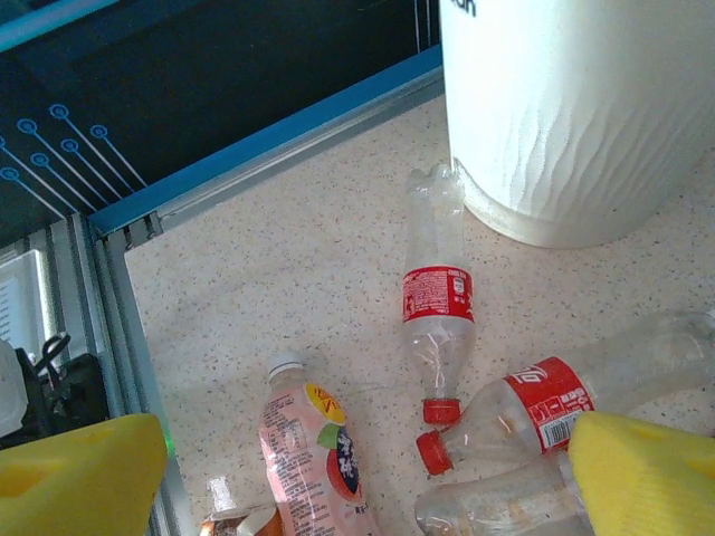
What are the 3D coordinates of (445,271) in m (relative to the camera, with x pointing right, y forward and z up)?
(0.074, 0.378, 0.001)

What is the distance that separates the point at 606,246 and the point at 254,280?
14.24 inches

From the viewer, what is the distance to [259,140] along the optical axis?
1.985ft

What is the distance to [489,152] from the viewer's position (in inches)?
14.44

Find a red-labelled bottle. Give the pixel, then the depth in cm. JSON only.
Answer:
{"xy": [438, 296], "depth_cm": 36.8}

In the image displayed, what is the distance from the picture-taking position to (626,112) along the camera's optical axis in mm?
266

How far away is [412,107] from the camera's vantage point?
57.4 cm

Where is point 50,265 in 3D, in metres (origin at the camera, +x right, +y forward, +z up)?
(-0.381, 0.535, 0.009)

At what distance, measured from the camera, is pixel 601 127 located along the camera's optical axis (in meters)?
0.283

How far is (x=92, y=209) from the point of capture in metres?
0.582

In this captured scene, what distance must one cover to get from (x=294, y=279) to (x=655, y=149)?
334mm

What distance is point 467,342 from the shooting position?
367 mm

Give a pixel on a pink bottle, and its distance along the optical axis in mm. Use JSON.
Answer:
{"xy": [304, 452], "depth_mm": 317}

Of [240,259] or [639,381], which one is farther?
[240,259]

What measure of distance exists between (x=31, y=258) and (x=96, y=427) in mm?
588

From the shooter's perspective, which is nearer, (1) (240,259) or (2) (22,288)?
(1) (240,259)

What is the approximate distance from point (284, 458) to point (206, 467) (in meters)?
0.111

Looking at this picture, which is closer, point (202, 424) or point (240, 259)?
point (202, 424)

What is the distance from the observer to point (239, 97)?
0.561 meters
